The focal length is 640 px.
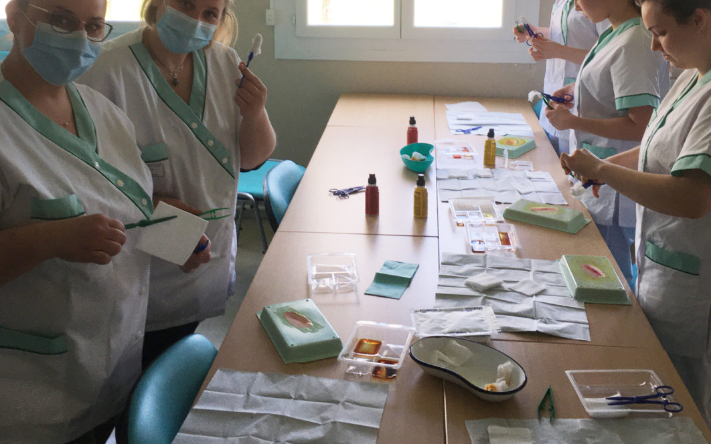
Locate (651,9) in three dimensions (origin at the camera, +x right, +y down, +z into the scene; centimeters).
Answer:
(73, -53, 158)

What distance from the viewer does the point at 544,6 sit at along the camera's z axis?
385 centimetres

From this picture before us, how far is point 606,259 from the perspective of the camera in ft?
6.02

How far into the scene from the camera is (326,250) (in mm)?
1973

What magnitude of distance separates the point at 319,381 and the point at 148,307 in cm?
71

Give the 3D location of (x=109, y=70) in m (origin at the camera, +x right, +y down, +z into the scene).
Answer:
(-0.67, -0.42, 1.74)

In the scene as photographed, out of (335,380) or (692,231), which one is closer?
(335,380)

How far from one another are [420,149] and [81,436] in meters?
1.82

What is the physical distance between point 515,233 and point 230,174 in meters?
0.93

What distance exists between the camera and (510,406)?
1277 millimetres

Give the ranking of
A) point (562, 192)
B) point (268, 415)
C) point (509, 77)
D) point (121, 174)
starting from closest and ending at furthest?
point (268, 415) → point (121, 174) → point (562, 192) → point (509, 77)

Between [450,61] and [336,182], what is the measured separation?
1798 mm

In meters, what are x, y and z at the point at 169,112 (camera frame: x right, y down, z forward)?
(-0.53, -0.31, 1.81)

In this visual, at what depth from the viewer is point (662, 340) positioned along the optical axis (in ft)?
5.60

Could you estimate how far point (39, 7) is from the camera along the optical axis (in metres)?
1.34

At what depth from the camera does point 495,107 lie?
3802mm

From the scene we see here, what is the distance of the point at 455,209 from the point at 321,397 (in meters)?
1.14

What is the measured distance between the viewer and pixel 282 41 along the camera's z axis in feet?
13.3

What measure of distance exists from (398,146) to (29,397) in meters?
2.07

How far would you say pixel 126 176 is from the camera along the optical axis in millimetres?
1522

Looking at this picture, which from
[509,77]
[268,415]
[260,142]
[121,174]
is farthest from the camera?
[509,77]

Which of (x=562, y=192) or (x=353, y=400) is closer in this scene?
(x=353, y=400)
